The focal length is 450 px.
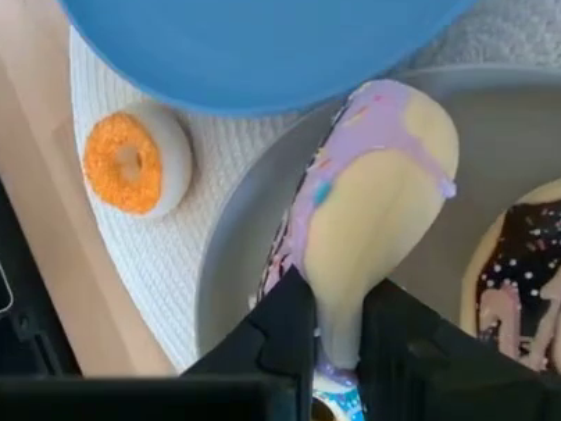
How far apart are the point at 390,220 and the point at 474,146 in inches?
2.73

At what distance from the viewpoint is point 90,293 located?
258 mm

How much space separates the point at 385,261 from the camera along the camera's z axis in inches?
3.60

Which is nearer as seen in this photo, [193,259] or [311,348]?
[311,348]

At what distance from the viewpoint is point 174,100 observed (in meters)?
0.16

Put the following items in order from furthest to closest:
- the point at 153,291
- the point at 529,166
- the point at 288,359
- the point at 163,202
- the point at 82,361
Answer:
the point at 82,361, the point at 153,291, the point at 163,202, the point at 529,166, the point at 288,359

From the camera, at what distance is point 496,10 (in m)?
0.14

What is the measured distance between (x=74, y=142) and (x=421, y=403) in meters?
0.23

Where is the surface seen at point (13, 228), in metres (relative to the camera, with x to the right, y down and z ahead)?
(-0.164, 0.011, 0.280)

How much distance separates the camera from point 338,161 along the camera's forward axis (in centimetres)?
9.0

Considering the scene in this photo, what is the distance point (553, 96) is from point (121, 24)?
0.16 meters

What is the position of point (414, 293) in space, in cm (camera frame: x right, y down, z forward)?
(4.8, 3.0, 16.0)

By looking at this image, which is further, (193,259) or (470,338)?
(193,259)

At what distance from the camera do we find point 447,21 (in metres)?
0.12

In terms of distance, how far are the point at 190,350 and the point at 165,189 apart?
8.2cm

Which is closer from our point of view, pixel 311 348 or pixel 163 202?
pixel 311 348

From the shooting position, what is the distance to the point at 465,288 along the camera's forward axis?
0.14 m

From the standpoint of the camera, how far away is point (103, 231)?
0.24 m

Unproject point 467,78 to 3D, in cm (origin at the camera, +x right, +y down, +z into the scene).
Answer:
(5.6, -3.9, 13.1)

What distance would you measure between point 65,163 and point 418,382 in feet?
0.78

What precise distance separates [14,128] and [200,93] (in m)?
0.17

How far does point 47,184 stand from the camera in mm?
261

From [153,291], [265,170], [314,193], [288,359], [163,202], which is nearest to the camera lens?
[288,359]
